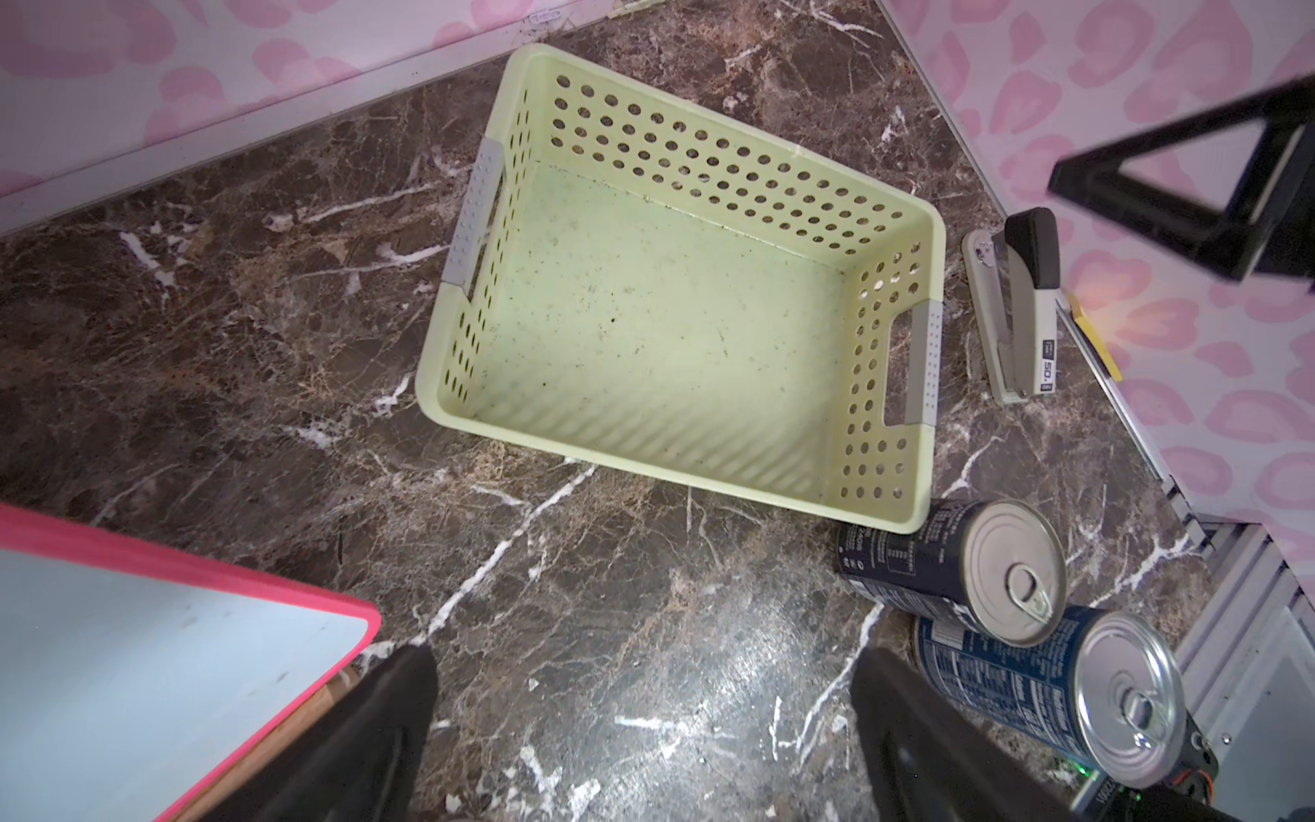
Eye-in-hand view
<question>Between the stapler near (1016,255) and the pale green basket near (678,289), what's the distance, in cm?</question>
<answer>~29.4 centimeters</answer>
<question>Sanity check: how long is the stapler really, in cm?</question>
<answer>~14.2 centimeters</answer>
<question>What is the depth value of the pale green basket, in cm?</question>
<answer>~35.0 centimeters</answer>
